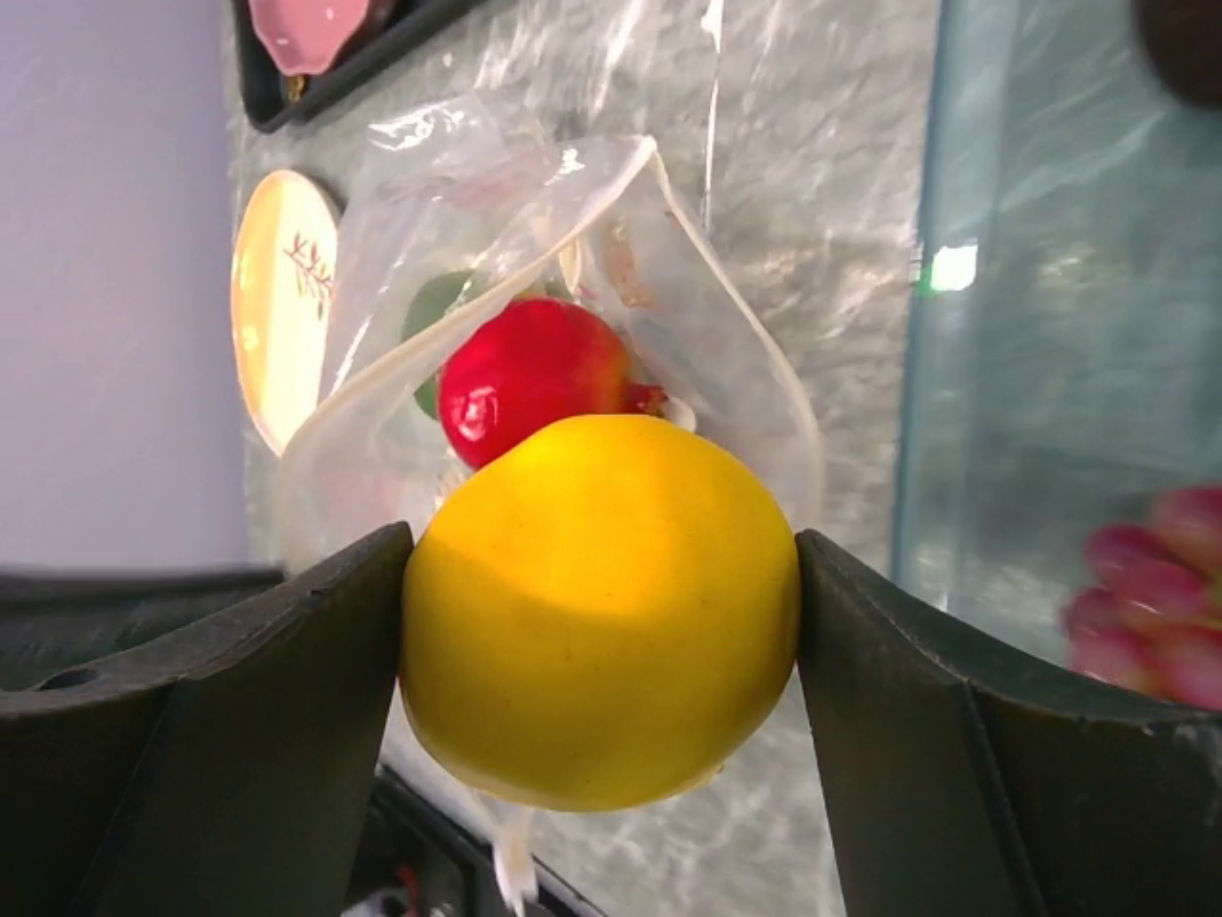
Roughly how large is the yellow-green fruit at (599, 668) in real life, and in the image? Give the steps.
Actual span ~ 6.5 cm
Endpoints: (596, 809), (605, 416)
Span in pixels = sqrt((605 - 596)**2 + (809 - 416)**2) = 393 px
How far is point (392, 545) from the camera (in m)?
0.134
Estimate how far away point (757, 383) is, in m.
0.278
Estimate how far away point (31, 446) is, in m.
0.581
